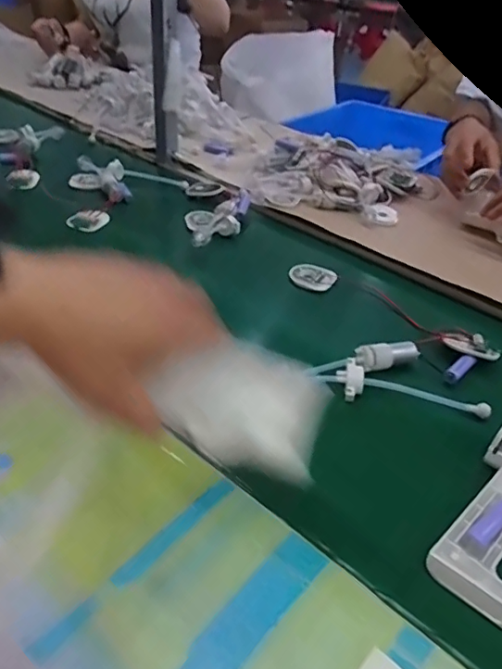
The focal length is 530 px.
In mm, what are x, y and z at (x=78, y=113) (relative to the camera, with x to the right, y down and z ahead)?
(-361, -462, 1099)

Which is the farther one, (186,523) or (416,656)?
(186,523)

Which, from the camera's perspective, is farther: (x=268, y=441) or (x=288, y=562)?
(x=288, y=562)

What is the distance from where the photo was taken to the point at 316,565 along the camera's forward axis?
0.360 m

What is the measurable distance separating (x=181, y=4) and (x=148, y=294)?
3.193 feet

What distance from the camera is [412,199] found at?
0.885 meters

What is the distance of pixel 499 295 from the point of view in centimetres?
65.8

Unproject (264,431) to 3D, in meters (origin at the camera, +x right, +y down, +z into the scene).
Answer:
(0.008, 0.058, 0.316)

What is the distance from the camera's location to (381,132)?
63.13 inches

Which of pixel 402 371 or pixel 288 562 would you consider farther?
pixel 402 371

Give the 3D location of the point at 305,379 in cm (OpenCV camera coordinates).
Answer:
(3.4, 2.8, 33.1)

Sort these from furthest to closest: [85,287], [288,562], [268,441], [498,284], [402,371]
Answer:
1. [498,284]
2. [402,371]
3. [288,562]
4. [268,441]
5. [85,287]

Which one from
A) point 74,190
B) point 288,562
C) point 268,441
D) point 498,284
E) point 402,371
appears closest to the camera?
point 268,441

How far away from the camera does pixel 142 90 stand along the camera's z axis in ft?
3.548

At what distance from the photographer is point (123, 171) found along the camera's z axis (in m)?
0.897

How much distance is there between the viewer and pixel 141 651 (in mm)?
316

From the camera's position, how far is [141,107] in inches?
40.76

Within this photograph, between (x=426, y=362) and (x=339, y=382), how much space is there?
0.336 feet

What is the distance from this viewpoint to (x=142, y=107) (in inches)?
40.67

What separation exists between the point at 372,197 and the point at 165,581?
0.665 metres

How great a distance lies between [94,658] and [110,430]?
0.437 feet

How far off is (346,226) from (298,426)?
0.533 metres

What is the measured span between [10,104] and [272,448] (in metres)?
1.236
